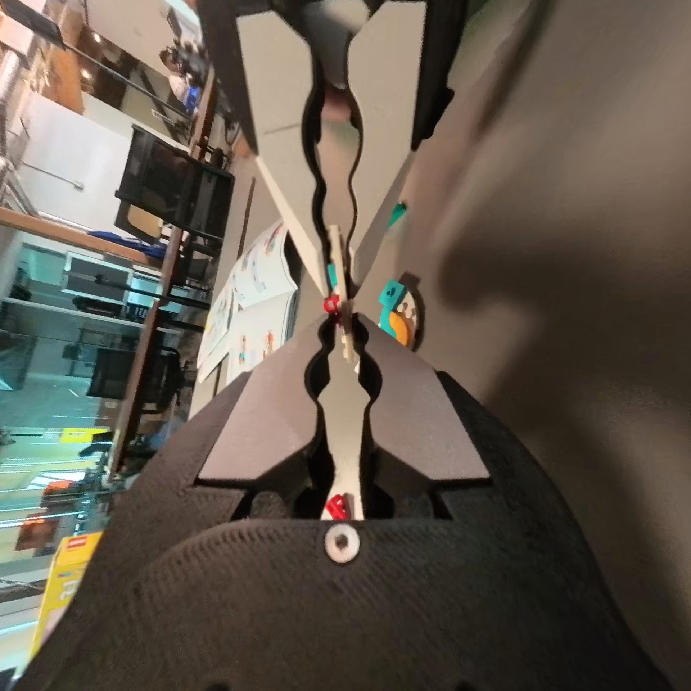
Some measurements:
Q1. What is the distance between the camera and the open instruction booklet @ 258,276? Answer in centimetres.
A1. 34.5

Q2. How far is the thin white lego plate @ 347,342 from me, looking through this camera? Answer in centimetres.
A2. 14.1

Q3. Which is closer to the camera if you compare pixel 600,99 and pixel 62,493?
A3. pixel 600,99

